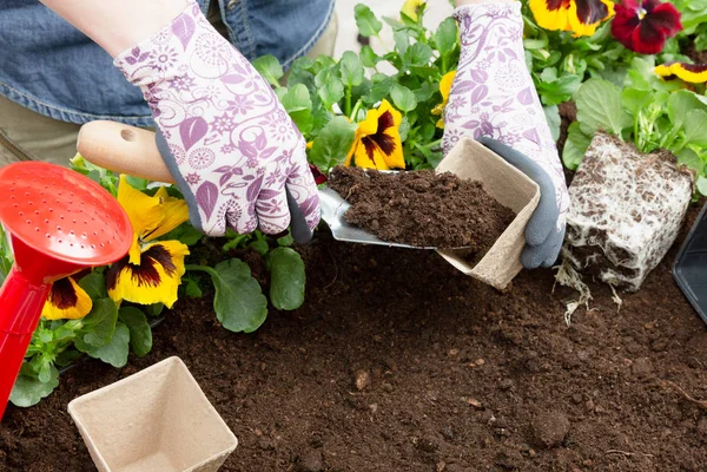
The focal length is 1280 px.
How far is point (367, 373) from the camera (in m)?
0.795
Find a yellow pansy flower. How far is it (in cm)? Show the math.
Position in the image: (147, 255)
Endpoints: (144, 303), (162, 187)
Apparent size = sqrt((162 - 144)**2 + (303 - 187)**2) = 117 px
Physical size ~ 6.9 cm
Distance from the camera = focal length * physical size / apparent size = 1280 * 6.9 / 117 = 75.5 cm
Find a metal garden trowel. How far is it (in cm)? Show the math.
Position in the image: (460, 161)
Endpoints: (78, 146), (527, 221)
Apparent size = sqrt((527 - 78)**2 + (221 - 146)**2) = 455 px
Physical size ~ 27.4 cm
Distance from the camera = focal length * physical size / apparent size = 1280 * 27.4 / 455 = 77.1 cm
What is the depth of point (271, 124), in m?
0.725
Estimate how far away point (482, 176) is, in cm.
81.0
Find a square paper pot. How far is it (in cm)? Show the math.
Position in the image: (504, 195)
Endpoints: (484, 146), (504, 287)
Apparent size = sqrt((504 - 484)**2 + (287 - 146)**2) = 142 px
Physical size ~ 8.8 cm
Distance from the camera = focal length * physical size / apparent size = 1280 * 8.8 / 142 = 79.3 cm
